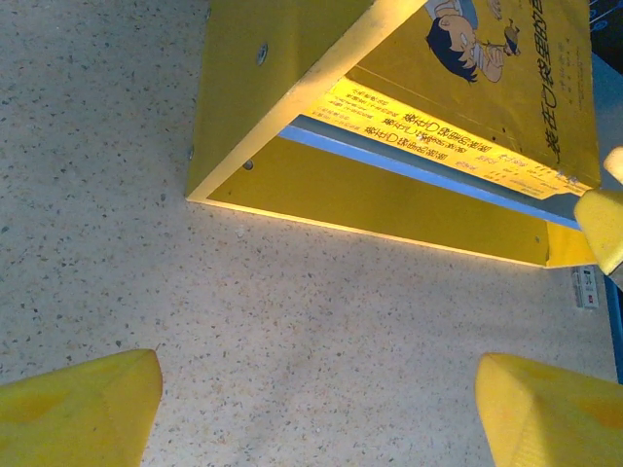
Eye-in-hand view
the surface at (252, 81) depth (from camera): 18.7 centimeters.
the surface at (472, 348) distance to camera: 42.6 centimeters.
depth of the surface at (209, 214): 29.5 centimeters.
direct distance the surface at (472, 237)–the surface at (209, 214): 30.8 centimeters.
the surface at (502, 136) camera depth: 19.3 centimeters.
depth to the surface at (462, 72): 18.2 centimeters.
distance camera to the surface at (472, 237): 44.4 centimeters.
